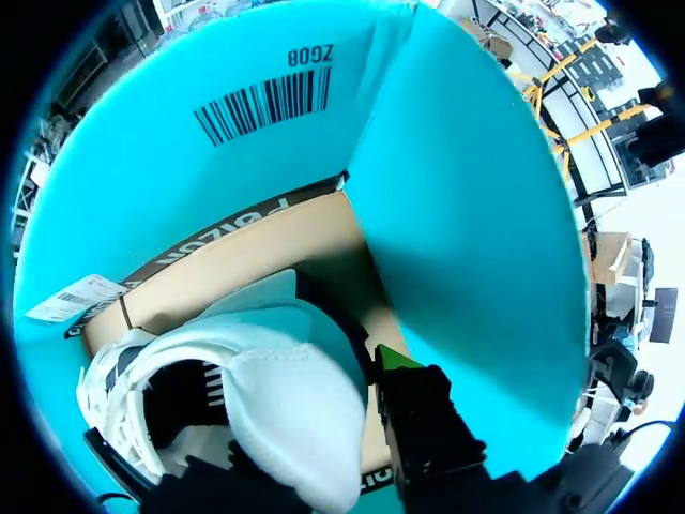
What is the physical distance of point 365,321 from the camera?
17.1 centimetres

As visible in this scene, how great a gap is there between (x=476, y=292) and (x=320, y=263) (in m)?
0.121

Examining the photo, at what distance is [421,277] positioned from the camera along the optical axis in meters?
0.107

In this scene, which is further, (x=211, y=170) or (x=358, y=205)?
(x=358, y=205)

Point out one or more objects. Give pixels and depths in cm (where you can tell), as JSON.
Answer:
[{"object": "teal box", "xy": [471, 214], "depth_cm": 5.8}, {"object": "teal-box shoe", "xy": [273, 397]}, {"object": "paper tag", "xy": [75, 301]}]

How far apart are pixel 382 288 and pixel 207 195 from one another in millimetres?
138

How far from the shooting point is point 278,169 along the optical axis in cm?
9.8

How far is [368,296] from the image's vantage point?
0.173 metres

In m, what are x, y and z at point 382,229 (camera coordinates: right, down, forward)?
(0.014, -0.020, 0.130)

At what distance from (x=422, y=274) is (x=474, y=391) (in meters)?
0.069

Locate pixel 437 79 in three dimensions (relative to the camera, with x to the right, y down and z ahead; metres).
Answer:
(0.021, -0.049, 0.042)

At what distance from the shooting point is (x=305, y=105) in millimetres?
60

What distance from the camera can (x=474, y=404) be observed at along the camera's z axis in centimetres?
9.5

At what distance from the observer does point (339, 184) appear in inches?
6.23

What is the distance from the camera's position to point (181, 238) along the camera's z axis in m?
0.110

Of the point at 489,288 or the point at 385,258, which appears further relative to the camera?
the point at 385,258

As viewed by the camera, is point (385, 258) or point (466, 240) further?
point (385, 258)

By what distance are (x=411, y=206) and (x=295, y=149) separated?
0.056 metres
